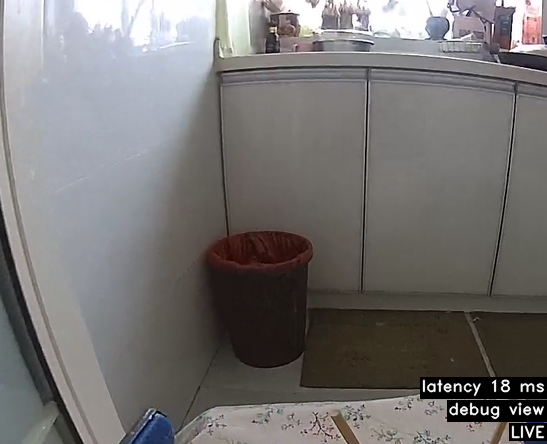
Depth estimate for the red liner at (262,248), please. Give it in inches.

47.7 inches.

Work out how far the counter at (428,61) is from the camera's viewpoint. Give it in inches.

40.5 inches from the camera.

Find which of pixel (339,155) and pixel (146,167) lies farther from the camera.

Pixel (339,155), I'd say.

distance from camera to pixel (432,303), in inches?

50.2 inches, roughly.

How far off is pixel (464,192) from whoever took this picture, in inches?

About 44.3 inches.

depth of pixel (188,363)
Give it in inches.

Maybe 38.6 inches.

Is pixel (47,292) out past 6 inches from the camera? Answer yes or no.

yes

